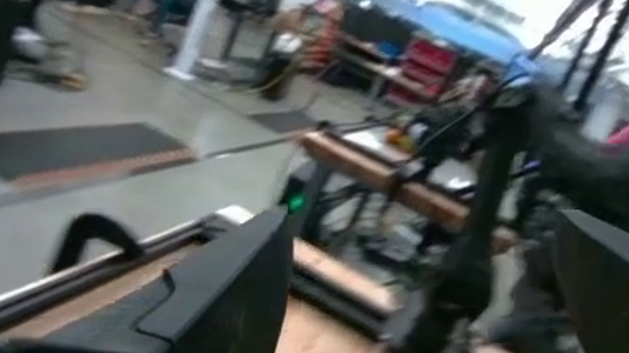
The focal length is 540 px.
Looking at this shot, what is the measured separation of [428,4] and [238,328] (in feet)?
17.595

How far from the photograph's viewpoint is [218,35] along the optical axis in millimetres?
5613

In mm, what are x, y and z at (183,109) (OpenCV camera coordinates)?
(-1049, -558, 4545)

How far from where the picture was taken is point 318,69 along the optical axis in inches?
215.05

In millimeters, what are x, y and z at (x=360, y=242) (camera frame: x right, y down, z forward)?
(250, 344, 2873)

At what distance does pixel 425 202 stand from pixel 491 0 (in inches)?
151.82

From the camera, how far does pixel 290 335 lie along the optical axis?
0.695m

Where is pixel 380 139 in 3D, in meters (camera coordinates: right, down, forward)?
(0.274, -0.155, 2.199)

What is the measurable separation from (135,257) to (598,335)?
661 mm

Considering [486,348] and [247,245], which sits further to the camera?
[486,348]

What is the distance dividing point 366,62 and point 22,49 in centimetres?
289.1

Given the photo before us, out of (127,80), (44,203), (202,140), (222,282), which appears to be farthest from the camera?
(127,80)

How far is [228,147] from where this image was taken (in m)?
4.101

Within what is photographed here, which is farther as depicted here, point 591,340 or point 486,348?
point 486,348

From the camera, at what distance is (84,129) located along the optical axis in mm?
3387

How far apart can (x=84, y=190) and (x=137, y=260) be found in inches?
86.66

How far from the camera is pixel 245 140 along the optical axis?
4.440m

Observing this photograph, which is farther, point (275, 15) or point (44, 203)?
point (275, 15)

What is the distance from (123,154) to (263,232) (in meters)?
3.366

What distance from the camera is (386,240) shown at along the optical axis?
283.2 cm

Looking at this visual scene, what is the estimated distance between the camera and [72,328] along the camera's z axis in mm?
66

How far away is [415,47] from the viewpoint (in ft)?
16.843

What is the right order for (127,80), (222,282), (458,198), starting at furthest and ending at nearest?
1. (127,80)
2. (458,198)
3. (222,282)
